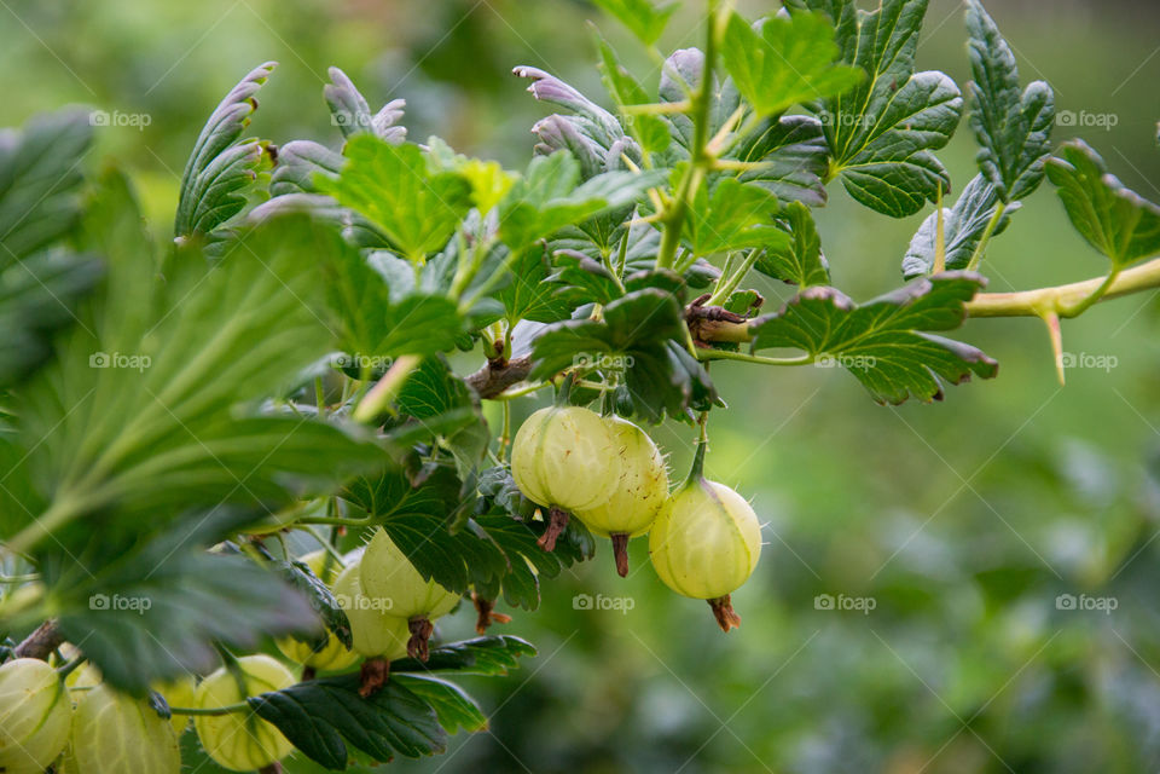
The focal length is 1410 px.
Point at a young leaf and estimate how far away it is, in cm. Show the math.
Location: (169, 600)
Endpoints: (58, 605), (300, 595)
Apparent size = sqrt((300 - 58)**2 + (605 - 595)**2) = 242 px
Actual size ~ 2.6 cm
Distance = focal length * actual size / apparent size = 1410 * 2.6 / 242 = 15.1 cm
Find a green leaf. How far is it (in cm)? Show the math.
Location: (185, 385)
Endpoints: (25, 537), (334, 236)
Apparent size = sqrt((334 - 25)**2 + (537 - 236)**2) = 431 px
Actual size ~ 4.7 cm
Distance = focal length * actual size / apparent size = 1410 * 4.7 / 431 = 15.4 cm
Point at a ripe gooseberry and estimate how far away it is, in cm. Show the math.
Location: (707, 543)
Endpoints: (702, 442), (724, 630)
Apparent size = sqrt((724 - 702)**2 + (630 - 442)**2) = 189 px
Actual size ~ 2.9 cm
Distance = focal length * actual size / apparent size = 1410 * 2.9 / 189 = 21.6 cm
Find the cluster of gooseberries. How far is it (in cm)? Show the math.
Location: (637, 502)
Endpoints: (521, 427), (750, 572)
Apparent size = sqrt((750 - 521)**2 + (572 - 427)**2) = 271 px
Actual size ~ 4.0 cm
Distance = focal length * actual size / apparent size = 1410 * 4.0 / 271 = 20.8 cm
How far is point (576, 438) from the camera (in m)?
0.200
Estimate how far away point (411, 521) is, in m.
0.208
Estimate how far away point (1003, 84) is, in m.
0.213
